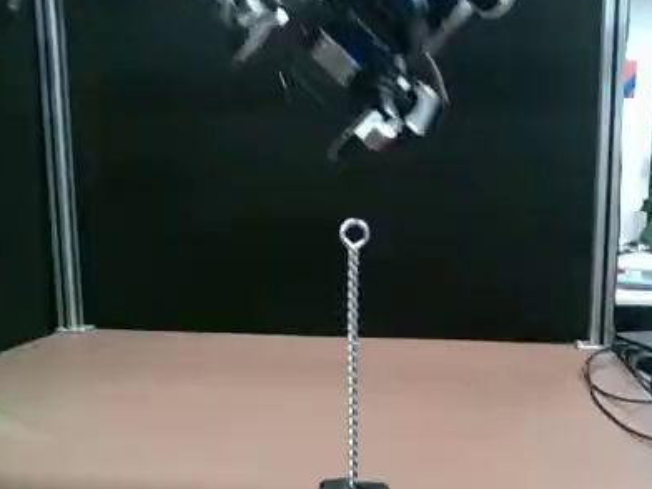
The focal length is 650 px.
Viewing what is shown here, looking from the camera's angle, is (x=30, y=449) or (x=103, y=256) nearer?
(x=30, y=449)

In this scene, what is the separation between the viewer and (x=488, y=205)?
1286mm

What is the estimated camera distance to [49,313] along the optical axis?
1.42 meters

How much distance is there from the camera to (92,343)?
4.424ft

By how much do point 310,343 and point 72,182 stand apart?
2.031 feet

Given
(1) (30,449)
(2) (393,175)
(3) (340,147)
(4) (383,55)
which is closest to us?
(4) (383,55)

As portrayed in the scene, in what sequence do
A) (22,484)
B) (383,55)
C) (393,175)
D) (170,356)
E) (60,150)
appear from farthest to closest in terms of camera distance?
(60,150) → (393,175) → (170,356) → (22,484) → (383,55)

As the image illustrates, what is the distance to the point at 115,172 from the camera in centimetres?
142.4

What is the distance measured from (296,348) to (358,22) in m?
0.87

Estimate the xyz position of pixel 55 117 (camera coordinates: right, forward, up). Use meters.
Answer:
(-0.557, 1.419, 0.262)

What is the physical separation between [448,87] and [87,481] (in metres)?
0.95

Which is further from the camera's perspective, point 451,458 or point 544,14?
point 544,14

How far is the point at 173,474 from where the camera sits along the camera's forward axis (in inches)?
28.35

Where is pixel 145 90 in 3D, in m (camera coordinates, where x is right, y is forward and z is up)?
(-0.368, 1.396, 0.315)

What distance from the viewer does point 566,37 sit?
4.046ft

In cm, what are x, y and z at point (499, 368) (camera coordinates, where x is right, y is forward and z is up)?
(31.1, 111.5, -22.1)

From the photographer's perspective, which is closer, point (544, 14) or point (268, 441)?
point (268, 441)

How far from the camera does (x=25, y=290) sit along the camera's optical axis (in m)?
1.35

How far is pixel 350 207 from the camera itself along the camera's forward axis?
134.0 cm

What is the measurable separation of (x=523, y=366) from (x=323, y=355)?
37.4 centimetres

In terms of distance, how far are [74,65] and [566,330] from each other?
1155mm

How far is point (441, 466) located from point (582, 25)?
0.92 metres

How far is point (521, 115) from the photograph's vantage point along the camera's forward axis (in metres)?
1.26
